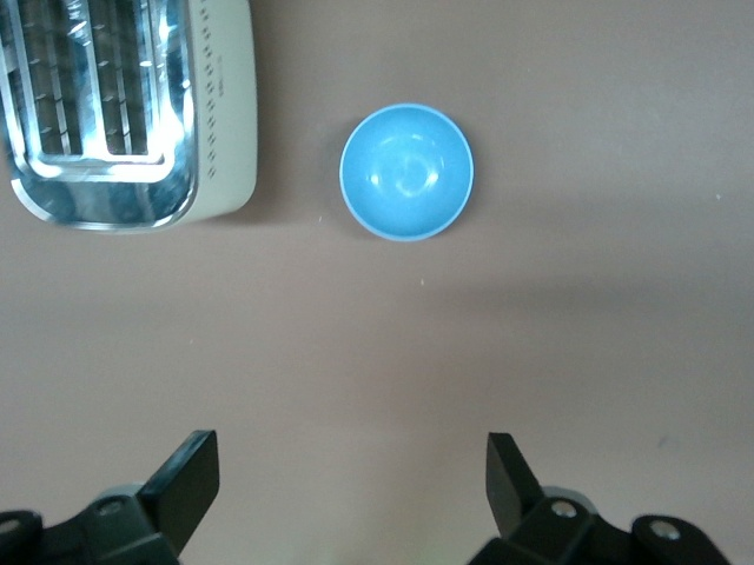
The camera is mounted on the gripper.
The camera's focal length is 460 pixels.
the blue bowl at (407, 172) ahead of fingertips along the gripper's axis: 13.7 in.
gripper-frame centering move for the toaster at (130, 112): Left: 7.8 in, then up: 7.4 in.
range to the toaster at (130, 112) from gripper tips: 14.0 in.
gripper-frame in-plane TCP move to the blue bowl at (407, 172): Right: 1.5 in, then up: 6.2 in.
